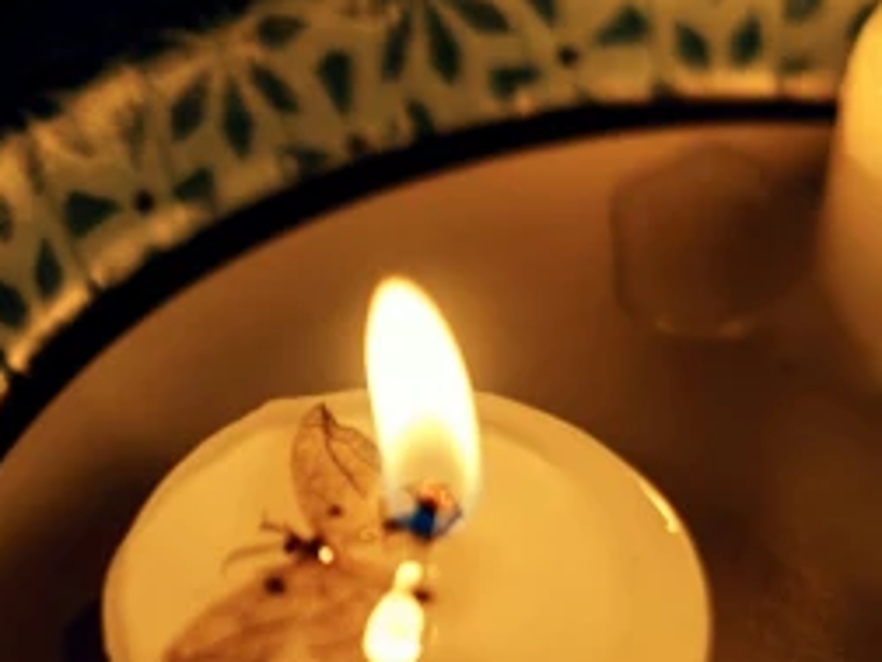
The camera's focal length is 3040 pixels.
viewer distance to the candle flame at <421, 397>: 7.6 inches
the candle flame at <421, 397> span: 0.6 inches
